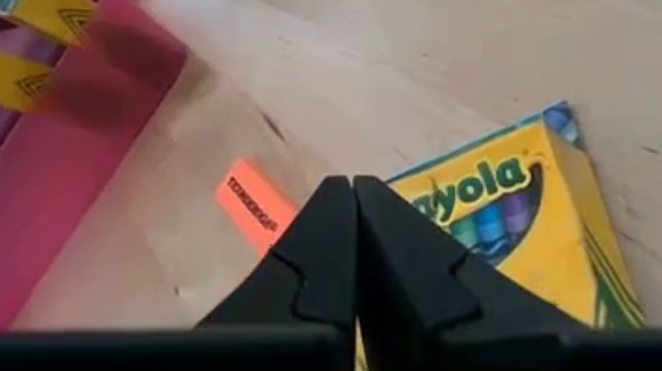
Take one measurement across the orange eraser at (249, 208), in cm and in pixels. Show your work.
Real span ≈ 2.3 cm
Opposite edges: (236, 222), (273, 185)
Span in the image = sqrt((273 - 236)^2 + (222 - 185)^2) = 52 px
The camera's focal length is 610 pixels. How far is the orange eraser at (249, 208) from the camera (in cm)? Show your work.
Distance = focal length * real span / span in the image = 610 * 2.3 / 52 = 27.0 cm
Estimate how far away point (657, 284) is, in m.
0.151
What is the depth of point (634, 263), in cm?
15.7
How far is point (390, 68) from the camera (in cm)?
25.1
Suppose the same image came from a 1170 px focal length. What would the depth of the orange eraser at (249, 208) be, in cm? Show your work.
Distance = focal length * real span / span in the image = 1170 * 2.3 / 52 = 51.8 cm
